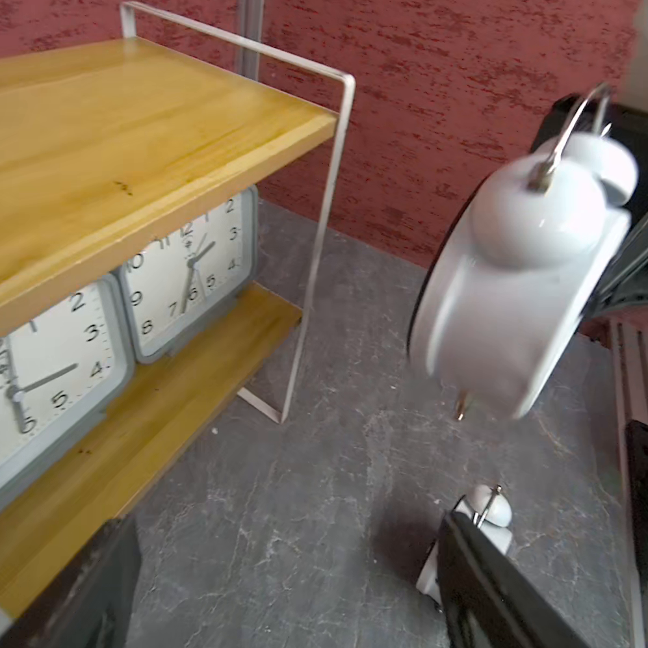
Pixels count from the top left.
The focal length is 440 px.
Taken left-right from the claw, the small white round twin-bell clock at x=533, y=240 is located 0.073 m to the right.
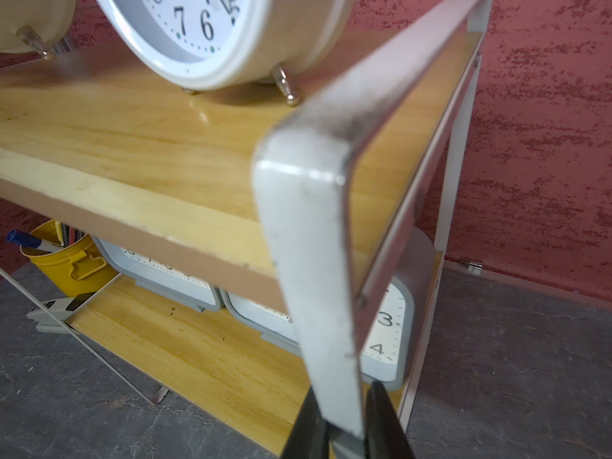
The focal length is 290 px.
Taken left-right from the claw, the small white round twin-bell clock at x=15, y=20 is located 0.152 m to the left.
